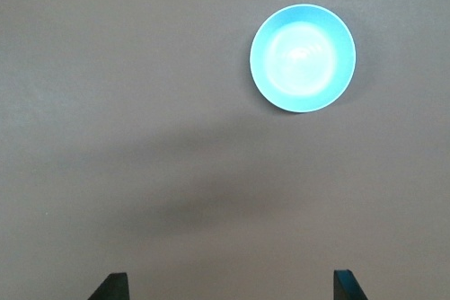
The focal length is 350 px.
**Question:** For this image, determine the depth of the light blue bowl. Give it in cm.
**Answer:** Roughly 42cm.

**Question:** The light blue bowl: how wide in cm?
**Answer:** My estimate is 12cm.

